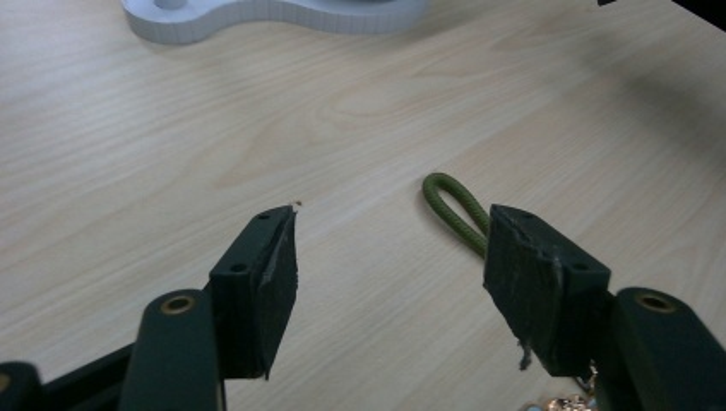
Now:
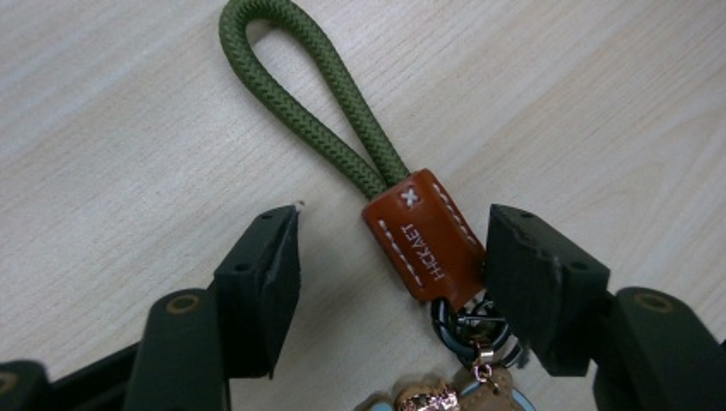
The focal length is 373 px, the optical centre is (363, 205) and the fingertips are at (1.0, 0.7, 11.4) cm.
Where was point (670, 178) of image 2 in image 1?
[681, 281]
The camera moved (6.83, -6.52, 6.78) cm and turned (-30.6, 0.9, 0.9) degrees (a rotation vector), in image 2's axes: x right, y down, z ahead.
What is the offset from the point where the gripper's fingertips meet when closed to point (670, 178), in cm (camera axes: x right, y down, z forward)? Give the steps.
Same point in image 1: (681, 281)
Lens distortion: small
With the camera's turn undone = (681, 281) rotated by (30.6, -0.9, -0.9) degrees = (683, 71)
Shift in y = 71 − 178 = -107 px
Pixels from centre = 71 − 205 = -134 px
Depth = (focal length × move down − pixels from centre × move ahead) ÷ shift = (373 × (-6.52) − (-134) × 6.78) ÷ (-107) = (-2431.96 − (-908.52)) ÷ (-107) = -1523.44 ÷ (-107) = 14.2 cm
Right of the camera = (x − centre x) × depth ÷ focal length = (670 − 363) × 14.2 ÷ 373 = 11.7 cm
Down from the camera = (y − centre y) × depth ÷ focal length = (178 − 205) × 14.2 ÷ 373 = -1.0 cm
Offset = (right, down, depth) − fingertips = (11.7, -1.0, 14.2) − (1.0, 0.7, 11.4) = (10.7, -1.7, 2.8) cm
Between the fingers? no
